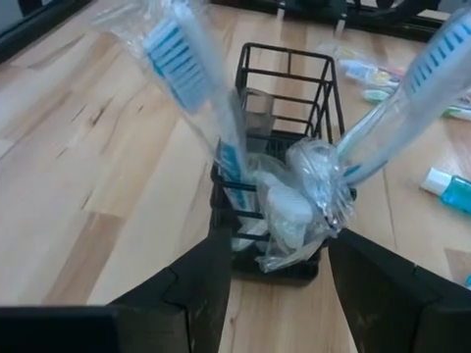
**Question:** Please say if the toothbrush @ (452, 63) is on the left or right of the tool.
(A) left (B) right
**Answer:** B

